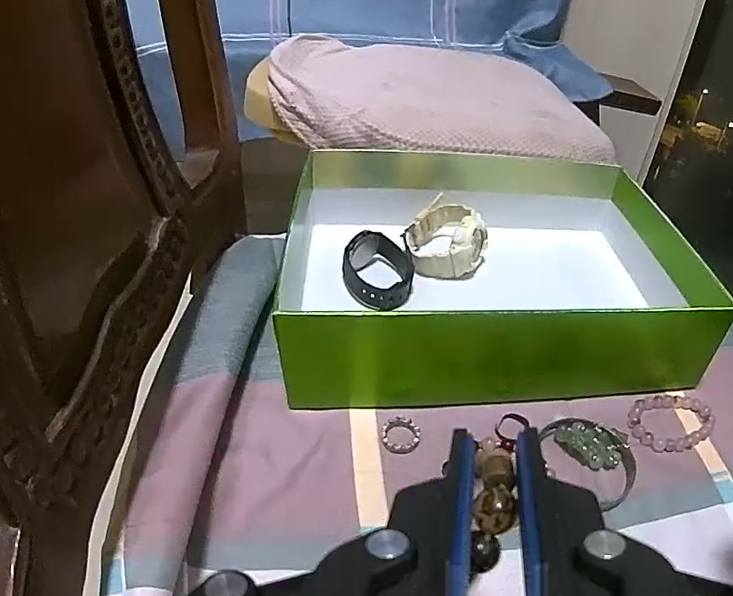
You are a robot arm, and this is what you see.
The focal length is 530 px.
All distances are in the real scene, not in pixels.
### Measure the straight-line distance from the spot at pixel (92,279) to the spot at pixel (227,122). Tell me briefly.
Just about 0.190 m.

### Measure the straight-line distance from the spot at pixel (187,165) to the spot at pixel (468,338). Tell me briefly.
Just about 0.213 m.

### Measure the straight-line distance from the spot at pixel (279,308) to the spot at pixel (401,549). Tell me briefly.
Just about 0.215 m.

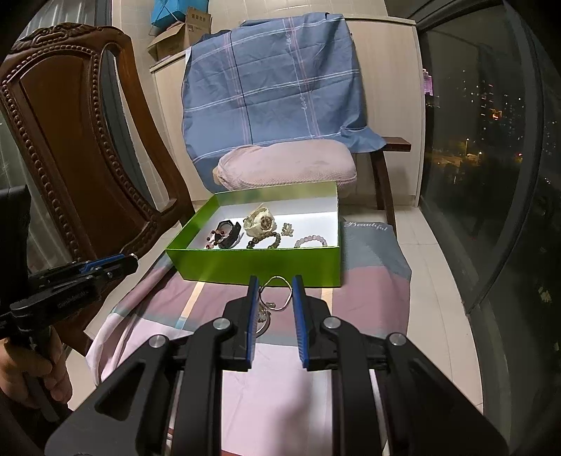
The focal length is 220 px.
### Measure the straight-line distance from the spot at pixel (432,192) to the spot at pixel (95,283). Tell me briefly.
Just about 1.319 m.

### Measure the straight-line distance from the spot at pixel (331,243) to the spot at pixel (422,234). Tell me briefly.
Just about 0.870 m.

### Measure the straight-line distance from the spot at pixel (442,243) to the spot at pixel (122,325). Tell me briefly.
Just about 1.201 m.

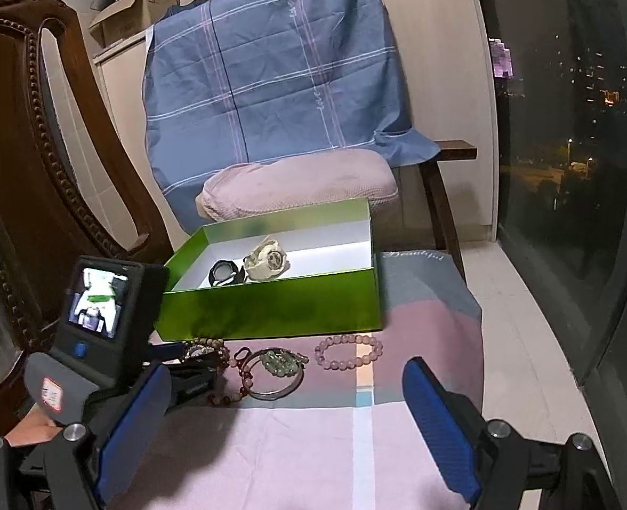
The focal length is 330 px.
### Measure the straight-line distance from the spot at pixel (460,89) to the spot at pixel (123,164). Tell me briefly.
Just about 1.078 m.

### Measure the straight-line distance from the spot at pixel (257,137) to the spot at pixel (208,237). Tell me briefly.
Just about 0.679 m.

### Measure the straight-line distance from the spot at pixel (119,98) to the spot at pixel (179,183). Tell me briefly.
Just about 0.618 m.

